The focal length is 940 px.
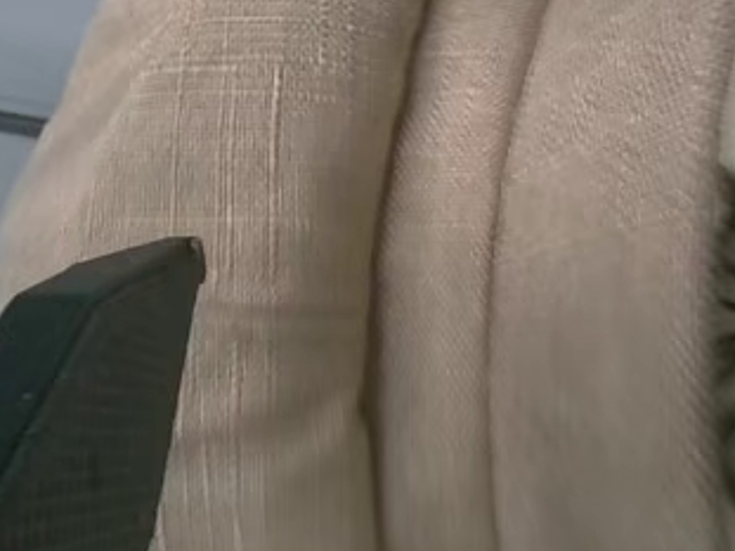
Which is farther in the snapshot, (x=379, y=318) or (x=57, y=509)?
(x=379, y=318)

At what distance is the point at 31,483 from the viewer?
0.067 meters

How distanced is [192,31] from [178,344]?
0.066m

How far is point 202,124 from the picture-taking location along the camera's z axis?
14.7 cm

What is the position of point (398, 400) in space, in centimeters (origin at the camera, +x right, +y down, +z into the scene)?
(0.5, 2.0, 15.0)

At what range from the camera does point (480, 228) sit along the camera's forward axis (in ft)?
0.455

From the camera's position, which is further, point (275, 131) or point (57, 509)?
point (275, 131)

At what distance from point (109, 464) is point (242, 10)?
0.091 meters

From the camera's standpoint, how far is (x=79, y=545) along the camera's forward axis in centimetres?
7.4

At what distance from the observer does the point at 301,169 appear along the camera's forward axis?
0.145m

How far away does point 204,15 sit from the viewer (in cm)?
15.0

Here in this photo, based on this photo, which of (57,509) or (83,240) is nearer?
(57,509)

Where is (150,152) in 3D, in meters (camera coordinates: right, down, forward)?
(-0.034, -0.020, 0.149)

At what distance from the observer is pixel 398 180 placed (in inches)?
5.94

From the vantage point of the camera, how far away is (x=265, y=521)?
14.7cm

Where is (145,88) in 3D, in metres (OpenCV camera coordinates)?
(-0.036, -0.030, 0.151)

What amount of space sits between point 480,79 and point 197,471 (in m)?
0.074

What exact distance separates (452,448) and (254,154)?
0.054 metres

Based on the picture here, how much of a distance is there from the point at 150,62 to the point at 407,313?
5.9 cm

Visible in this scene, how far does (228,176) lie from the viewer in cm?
14.5

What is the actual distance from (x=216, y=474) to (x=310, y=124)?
5.5cm
